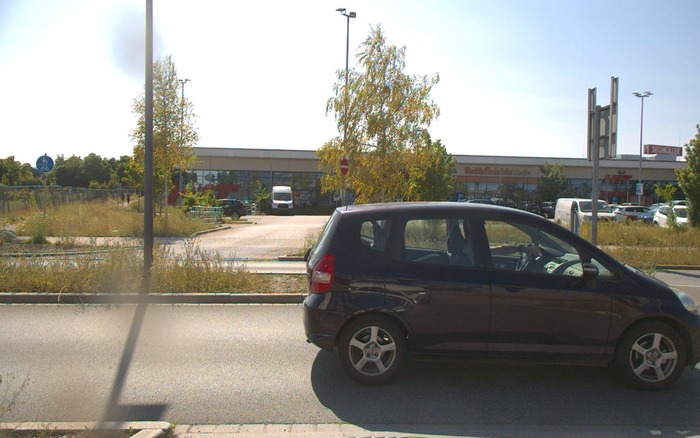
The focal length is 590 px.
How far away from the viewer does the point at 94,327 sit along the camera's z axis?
276 inches

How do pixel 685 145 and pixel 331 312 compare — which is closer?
pixel 331 312

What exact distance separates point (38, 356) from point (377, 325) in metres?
3.43

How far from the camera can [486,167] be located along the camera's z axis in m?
71.0

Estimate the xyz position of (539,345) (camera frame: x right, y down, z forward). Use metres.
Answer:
(1.63, 1.03, 5.08)

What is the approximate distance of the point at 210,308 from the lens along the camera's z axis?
26.9 feet

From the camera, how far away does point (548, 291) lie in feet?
16.5

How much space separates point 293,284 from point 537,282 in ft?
6.92

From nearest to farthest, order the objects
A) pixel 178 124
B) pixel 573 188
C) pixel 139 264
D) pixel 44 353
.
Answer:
pixel 44 353
pixel 139 264
pixel 178 124
pixel 573 188

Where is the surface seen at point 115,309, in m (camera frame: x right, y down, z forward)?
(-3.20, 1.17, 8.14)

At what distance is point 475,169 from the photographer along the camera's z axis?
7085 centimetres

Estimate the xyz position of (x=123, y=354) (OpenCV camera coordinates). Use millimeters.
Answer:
(-2248, 1278, 5937)

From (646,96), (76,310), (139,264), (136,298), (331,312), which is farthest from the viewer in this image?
(646,96)

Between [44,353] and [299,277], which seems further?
[44,353]

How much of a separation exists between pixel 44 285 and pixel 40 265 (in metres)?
0.97

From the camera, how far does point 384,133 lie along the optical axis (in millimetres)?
22476

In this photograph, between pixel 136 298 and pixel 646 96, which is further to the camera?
pixel 646 96

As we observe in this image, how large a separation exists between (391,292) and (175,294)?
15.0 feet

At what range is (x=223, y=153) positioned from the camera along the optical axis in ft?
207

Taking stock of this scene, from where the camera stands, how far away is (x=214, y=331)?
694cm

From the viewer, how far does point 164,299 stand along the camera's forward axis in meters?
8.50

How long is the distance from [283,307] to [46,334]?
3331 mm

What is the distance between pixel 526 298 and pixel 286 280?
2034 mm
